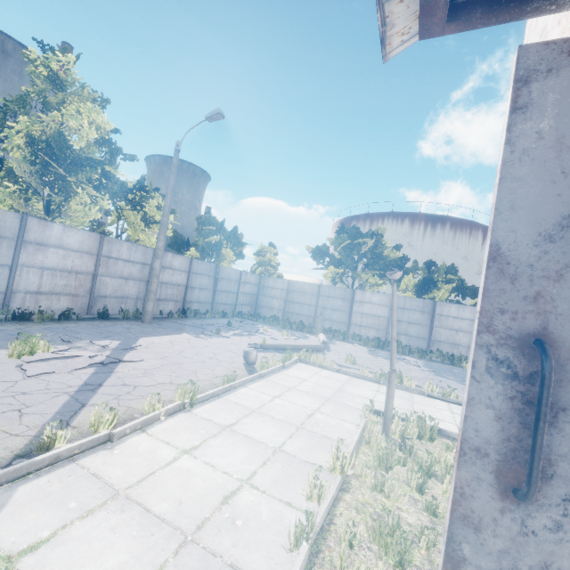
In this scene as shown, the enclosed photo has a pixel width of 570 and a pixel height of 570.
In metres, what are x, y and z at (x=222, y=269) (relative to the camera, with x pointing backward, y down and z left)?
(-21.11, -1.15, 4.65)

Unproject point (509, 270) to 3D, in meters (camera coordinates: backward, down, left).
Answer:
(-0.83, -0.04, -0.66)

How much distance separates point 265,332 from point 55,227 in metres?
10.7

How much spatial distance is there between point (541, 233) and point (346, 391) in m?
8.15

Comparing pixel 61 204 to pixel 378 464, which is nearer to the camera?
pixel 378 464

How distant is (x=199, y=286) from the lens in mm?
19391

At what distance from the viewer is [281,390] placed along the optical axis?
7.39 m

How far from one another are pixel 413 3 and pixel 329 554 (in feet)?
12.8

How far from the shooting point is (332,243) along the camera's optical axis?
79.4 ft

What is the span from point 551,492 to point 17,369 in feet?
27.3

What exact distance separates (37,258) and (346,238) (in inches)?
798

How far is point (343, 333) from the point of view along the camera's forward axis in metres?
21.1

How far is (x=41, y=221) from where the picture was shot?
10750 mm

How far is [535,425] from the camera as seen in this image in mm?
710

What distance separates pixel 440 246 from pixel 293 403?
84.1 meters

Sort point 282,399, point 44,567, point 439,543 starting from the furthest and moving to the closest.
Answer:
point 282,399, point 439,543, point 44,567

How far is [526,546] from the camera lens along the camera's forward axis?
2.50ft

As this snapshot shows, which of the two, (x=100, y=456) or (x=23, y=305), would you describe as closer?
(x=100, y=456)

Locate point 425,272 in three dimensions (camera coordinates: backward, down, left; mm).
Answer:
(-26781, -1214, -13181)

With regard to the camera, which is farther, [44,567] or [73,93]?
[73,93]

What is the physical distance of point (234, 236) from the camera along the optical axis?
2611cm

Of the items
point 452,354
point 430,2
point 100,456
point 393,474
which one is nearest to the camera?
point 430,2

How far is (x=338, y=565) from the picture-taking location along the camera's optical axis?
2.56 m
